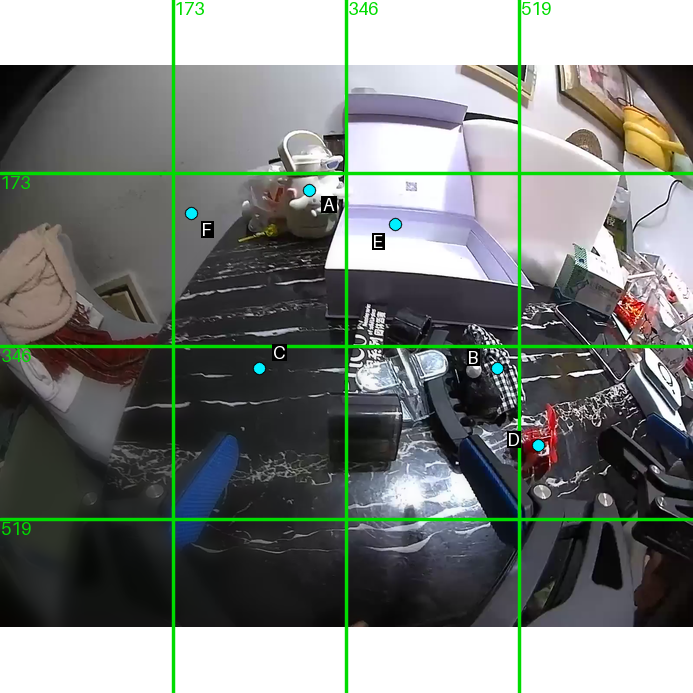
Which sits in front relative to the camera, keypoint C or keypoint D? keypoint D
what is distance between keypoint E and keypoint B 30.9 centimeters or so.
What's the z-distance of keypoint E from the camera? Close to 39.7 centimeters.
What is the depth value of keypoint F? 57.0 centimeters from the camera.
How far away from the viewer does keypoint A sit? The camera is 34.8 centimeters from keypoint A.
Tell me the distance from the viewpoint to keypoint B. It's 19.6 centimeters away.
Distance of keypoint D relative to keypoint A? About 42.8 centimeters apart.
